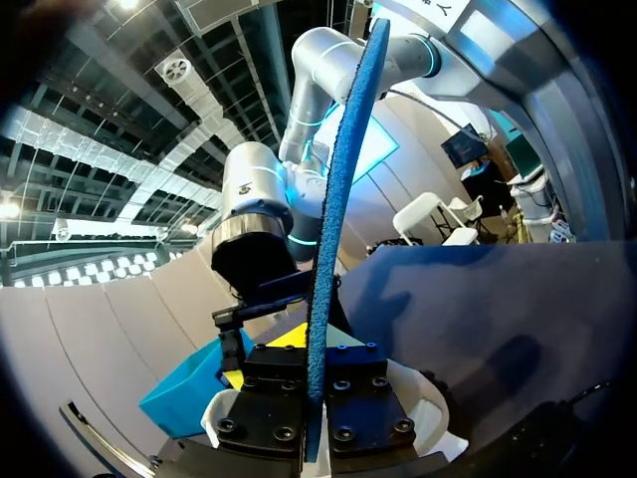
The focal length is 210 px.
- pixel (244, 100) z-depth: 434.7 cm
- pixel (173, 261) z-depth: 223.2 cm
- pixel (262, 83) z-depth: 404.4 cm
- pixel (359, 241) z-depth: 210.4 cm
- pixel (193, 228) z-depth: 641.2 cm
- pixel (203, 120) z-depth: 351.7 cm
